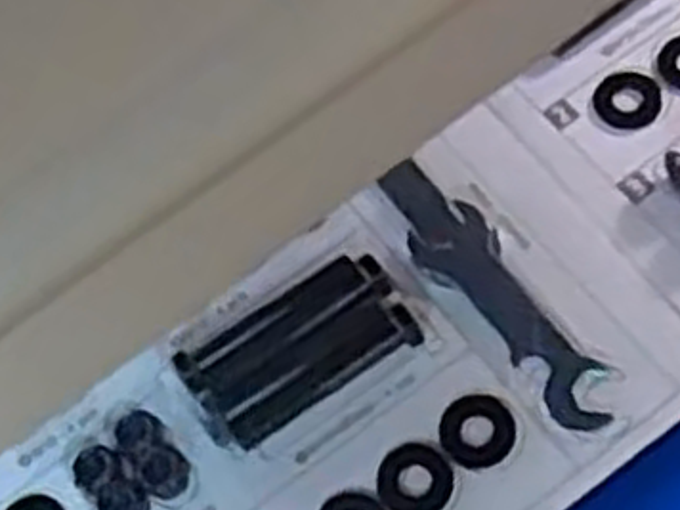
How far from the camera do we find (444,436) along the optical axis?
0.455 meters

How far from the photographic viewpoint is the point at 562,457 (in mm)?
446

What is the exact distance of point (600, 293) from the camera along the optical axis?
466 millimetres

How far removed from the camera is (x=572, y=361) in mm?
457

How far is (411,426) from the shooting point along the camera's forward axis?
45.7 cm

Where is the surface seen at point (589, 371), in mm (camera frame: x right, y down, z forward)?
(80, 37, 454)

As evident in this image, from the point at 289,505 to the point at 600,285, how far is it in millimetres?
126

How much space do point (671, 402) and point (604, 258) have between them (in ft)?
0.176

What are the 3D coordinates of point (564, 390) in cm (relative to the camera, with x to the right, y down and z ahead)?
(7.2, 4.3, 45.4)

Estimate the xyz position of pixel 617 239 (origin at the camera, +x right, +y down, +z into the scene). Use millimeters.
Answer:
(94, -5, 473)

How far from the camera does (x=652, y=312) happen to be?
1.509 feet

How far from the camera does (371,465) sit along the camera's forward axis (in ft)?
1.484

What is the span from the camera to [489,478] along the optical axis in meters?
0.447

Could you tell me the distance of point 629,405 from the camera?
44.8 centimetres
